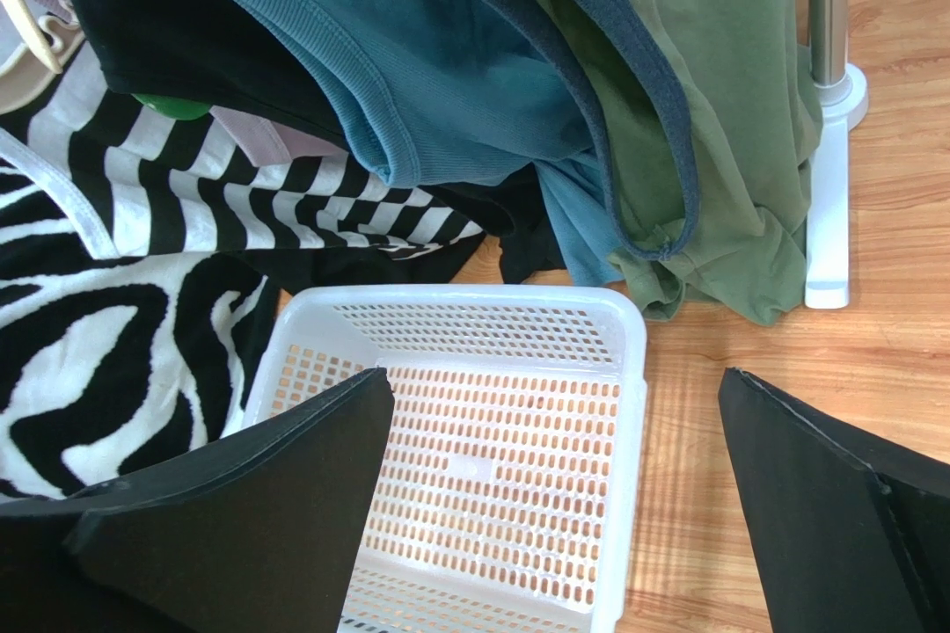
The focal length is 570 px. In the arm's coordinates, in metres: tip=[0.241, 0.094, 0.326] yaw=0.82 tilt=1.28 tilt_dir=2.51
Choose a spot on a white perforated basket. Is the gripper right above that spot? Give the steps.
White perforated basket: at (498, 528)
Where the gripper would land: (719, 481)
Offset right in the picture: about -0.184 m
Offset up in the picture: about -0.033 m
Picture right, in the arm's axes = (cos(yaw), sin(yaw)) = (cos(0.82), sin(0.82)) = (0.682, 0.731)
Picture up, in the arm's axes = (-sin(yaw), cos(yaw)) = (-0.731, 0.682)
Move = offset right * picture right + offset up * picture up = -0.184 * (0.682, 0.731) + (-0.033) * (-0.731, 0.682) = (-0.101, -0.157) m
New position = tip + move = (0.241, 0.094) + (-0.101, -0.157) = (0.140, -0.063) m
Distance to move = sqrt((-0.101)^2 + (-0.157)^2) = 0.187 m
Lined up (within 0.02 m)? 0.187 >= 0.02, so no
